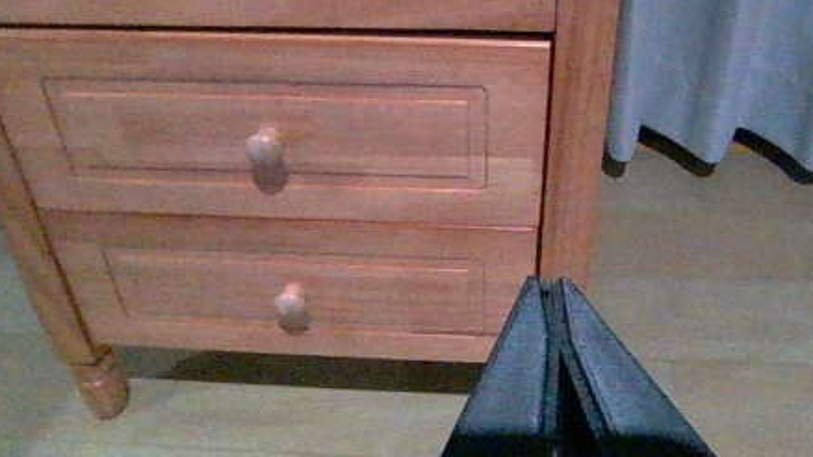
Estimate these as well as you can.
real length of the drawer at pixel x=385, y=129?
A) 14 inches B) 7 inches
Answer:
A
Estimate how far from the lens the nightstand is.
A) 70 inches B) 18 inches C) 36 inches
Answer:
B
